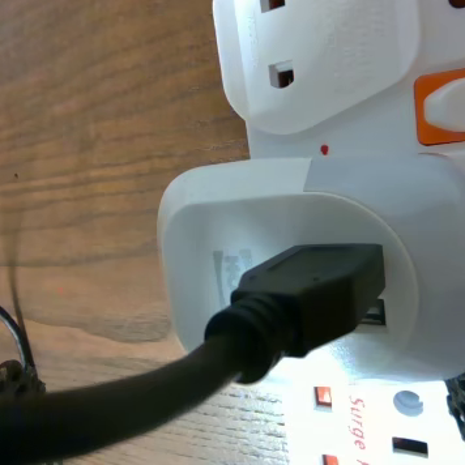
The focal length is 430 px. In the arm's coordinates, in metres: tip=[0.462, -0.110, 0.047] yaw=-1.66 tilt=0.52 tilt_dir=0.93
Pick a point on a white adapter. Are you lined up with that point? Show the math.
White adapter: at (246, 209)
Where the gripper would land: (297, 308)
Error right in the picture ≈ 0.006 m (measured parallel to the ground, though from here the point appears left of the landing spot)
Error up in the picture ≈ 0.040 m
Picture right, in the arm's axes = (cos(yaw), sin(yaw)) = (cos(-1.66), sin(-1.66)) = (-0.089, -0.996)
Picture up, in the arm's axes = (-sin(yaw), cos(yaw)) = (0.996, -0.089)
Move = error right · picture right + error up · picture up = 0.006 · (-0.089, -0.996) + 0.040 · (0.996, -0.089) = (0.039, -0.010) m
Goal = tip + move = (0.462, -0.110) + (0.039, -0.010) = (0.501, -0.120) m
Distance to move = √(0.039² + (-0.010)²) = 0.040 m
Lined up (within 0.02 m)? 0.040 ≥ 0.02, so no
